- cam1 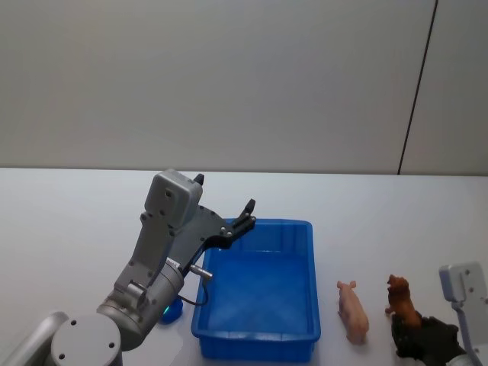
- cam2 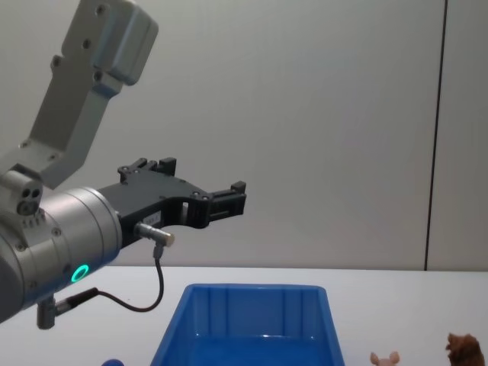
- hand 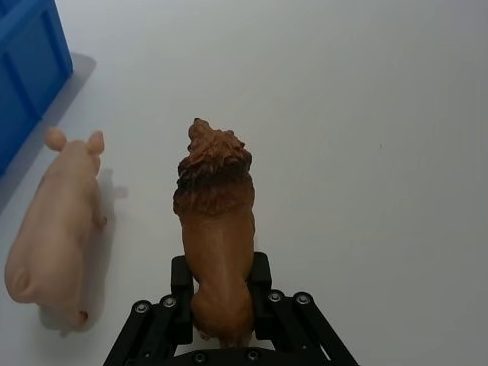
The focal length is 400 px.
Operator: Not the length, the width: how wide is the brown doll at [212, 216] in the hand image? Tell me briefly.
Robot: Just about 29 mm.
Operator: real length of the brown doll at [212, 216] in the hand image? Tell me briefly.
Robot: 80 mm end to end.
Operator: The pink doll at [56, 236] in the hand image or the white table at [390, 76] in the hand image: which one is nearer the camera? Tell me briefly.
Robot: The pink doll, it seems.
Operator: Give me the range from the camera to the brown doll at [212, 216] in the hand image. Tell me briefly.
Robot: About 153 mm from the camera.
